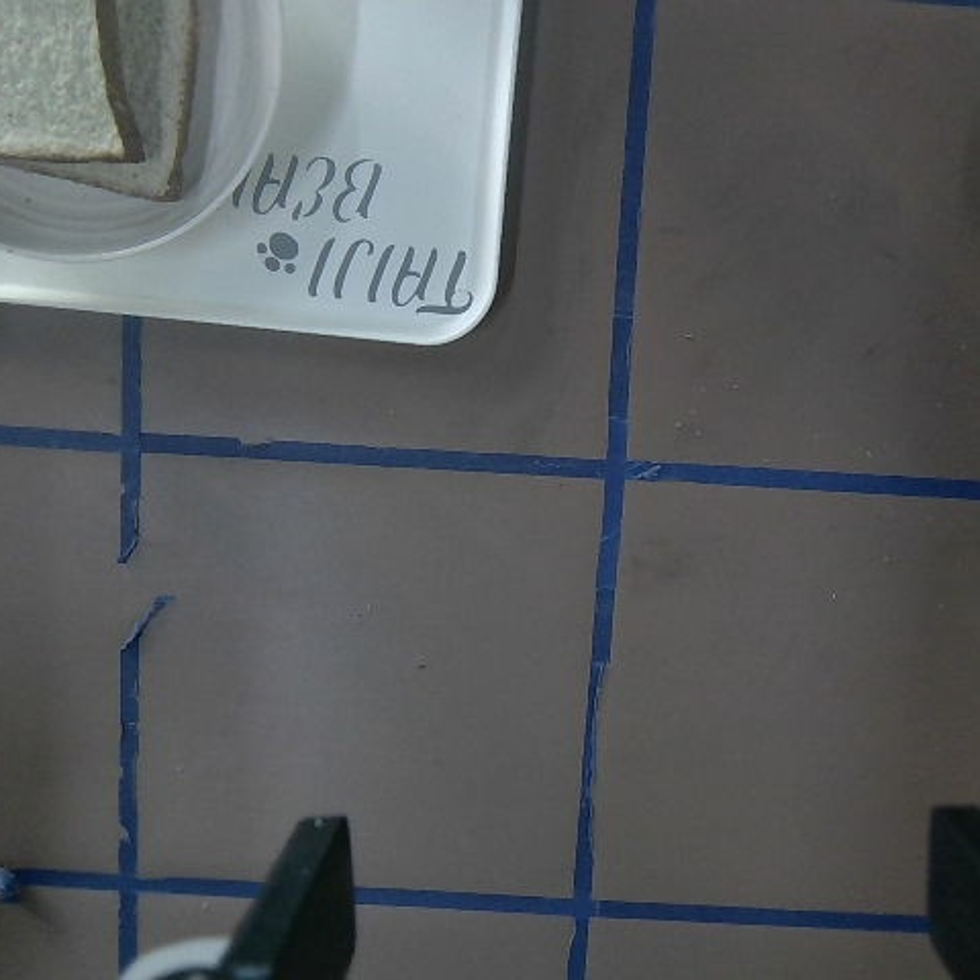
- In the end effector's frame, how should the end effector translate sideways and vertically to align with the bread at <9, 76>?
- Shift 25.1 centimetres to the left and 20.7 centimetres up.
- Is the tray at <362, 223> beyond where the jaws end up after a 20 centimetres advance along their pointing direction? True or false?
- true
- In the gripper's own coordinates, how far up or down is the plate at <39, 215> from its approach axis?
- Go 15.8 centimetres up.
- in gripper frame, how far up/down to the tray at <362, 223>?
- The gripper's vertical error to the tray at <362, 223>, expressed in its own frame, is 15.4 centimetres up.
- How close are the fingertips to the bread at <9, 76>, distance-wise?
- I'd put it at 42.2 centimetres.
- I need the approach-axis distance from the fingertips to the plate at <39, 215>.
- Approximately 32.2 centimetres.
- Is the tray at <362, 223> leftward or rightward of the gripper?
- It's left for the tray at <362, 223>.
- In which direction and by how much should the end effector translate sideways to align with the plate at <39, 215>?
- 26.9 centimetres to the left, more or less.
